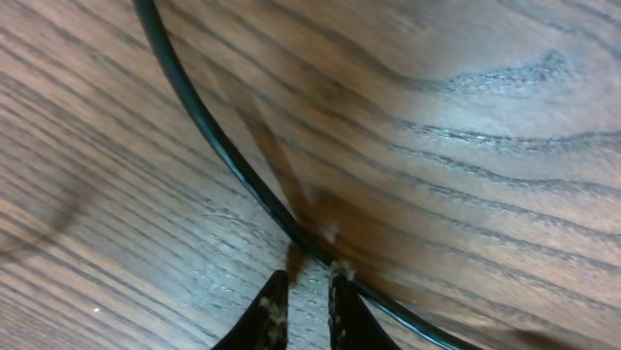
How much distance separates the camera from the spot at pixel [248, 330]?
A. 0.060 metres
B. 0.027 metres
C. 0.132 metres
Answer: A.
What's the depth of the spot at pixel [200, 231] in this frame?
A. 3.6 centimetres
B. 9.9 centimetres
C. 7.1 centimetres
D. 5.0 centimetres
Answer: B.
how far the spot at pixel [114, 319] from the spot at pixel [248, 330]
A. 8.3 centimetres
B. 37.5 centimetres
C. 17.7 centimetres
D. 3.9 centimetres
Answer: A.
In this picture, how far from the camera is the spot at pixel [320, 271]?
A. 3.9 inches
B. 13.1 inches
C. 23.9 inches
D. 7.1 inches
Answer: A.
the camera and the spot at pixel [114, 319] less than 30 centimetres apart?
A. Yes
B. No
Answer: A.
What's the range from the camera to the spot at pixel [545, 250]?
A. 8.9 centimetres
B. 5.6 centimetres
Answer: A.
